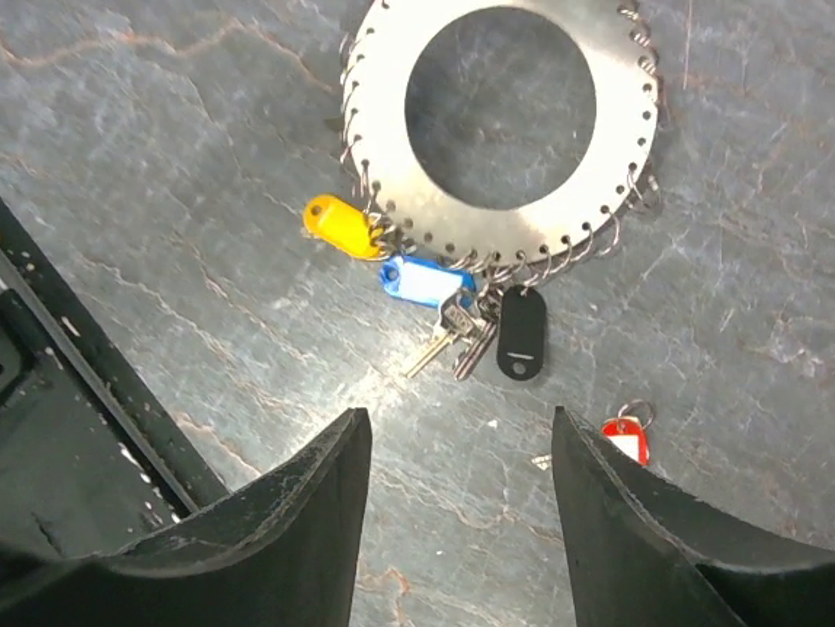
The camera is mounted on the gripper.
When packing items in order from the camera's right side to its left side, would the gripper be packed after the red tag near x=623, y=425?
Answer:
Yes
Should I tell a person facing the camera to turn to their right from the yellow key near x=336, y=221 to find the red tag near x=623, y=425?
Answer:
No
